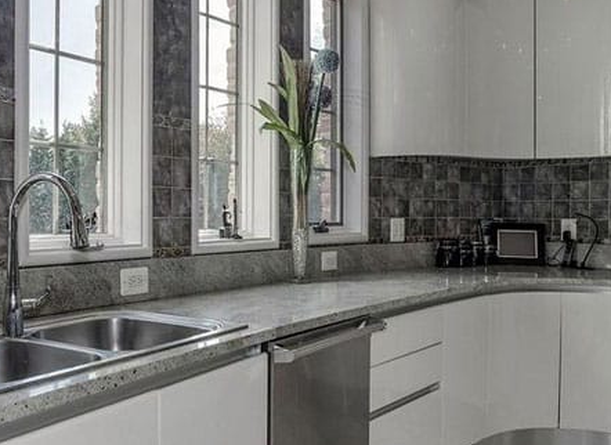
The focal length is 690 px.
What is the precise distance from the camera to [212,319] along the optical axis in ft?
6.12

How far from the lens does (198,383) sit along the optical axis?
1517 mm

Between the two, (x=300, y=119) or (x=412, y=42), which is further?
(x=412, y=42)

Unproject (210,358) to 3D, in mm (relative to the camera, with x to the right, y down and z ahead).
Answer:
(-219, 311, 1570)

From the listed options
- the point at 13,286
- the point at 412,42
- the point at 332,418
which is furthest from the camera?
the point at 412,42

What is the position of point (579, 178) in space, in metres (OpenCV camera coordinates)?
(1.44, -0.23, 3.79)

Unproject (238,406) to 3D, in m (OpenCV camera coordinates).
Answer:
(-0.16, 0.44, 1.65)

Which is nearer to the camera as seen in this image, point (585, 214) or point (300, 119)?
point (300, 119)

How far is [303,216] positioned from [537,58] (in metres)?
1.60

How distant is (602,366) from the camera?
3014mm

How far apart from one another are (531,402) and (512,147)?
1.25 meters

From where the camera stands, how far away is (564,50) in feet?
11.3

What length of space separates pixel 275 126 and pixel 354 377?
3.32 ft

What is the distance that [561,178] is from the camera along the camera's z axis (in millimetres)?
3857

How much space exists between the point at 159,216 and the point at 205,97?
0.61m

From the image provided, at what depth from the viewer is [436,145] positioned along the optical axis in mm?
3274

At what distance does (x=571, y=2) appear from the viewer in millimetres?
3424

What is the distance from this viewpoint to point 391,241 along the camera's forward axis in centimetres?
345

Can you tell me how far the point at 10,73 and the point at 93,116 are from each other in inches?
17.3

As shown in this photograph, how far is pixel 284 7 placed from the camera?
2.82 metres

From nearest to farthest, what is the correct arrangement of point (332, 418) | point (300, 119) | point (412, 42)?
point (332, 418), point (300, 119), point (412, 42)

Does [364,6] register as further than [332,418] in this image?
Yes

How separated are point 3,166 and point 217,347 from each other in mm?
787
